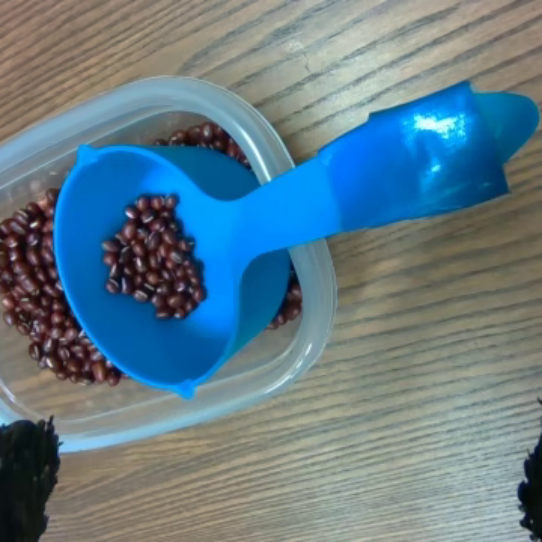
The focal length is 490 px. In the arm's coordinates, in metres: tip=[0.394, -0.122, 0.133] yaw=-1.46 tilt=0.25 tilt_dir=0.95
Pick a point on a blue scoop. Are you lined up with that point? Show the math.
Blue scoop: at (414, 166)
Where the gripper would land: (338, 321)
Offset right in the picture ~ 0.020 m
Offset up in the picture ~ 0.052 m
Picture right, in the arm's axes = (cos(yaw), sin(yaw)) = (cos(-1.46), sin(-1.46)) = (0.111, -0.994)
Picture up, in the arm's axes = (-sin(yaw), cos(yaw)) = (0.994, 0.111)
Move = offset right * picture right + offset up * picture up = 0.020 * (0.111, -0.994) + 0.052 * (0.994, 0.111) = (0.054, -0.014) m
Goal = tip + move = (0.394, -0.122) + (0.054, -0.014) = (0.448, -0.136) m
Length of the move = sqrt(0.054**2 + (-0.014)**2) = 0.056 m
Lined up (within 0.02 m)? 0.056 >= 0.02, so no
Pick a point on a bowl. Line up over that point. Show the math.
Bowl: at (107, 416)
Where the gripper would land: (338, 321)
Offset right in the picture ~ -0.092 m
Offset up in the picture ~ -0.050 m
Picture right, in the arm's axes = (cos(yaw), sin(yaw)) = (cos(-1.46), sin(-1.46)) = (0.111, -0.994)
Picture up, in the arm's axes = (-sin(yaw), cos(yaw)) = (0.994, 0.111)
Move = offset right * picture right + offset up * picture up = -0.092 * (0.111, -0.994) + (-0.050) * (0.994, 0.111) = (-0.060, 0.086) m
Goal = tip + move = (0.394, -0.122) + (-0.060, 0.086) = (0.334, -0.036) m
Length of the move = sqrt((-0.060)**2 + 0.086**2) = 0.105 m
Lined up already (within 0.02 m)? 0.105 >= 0.02, so no
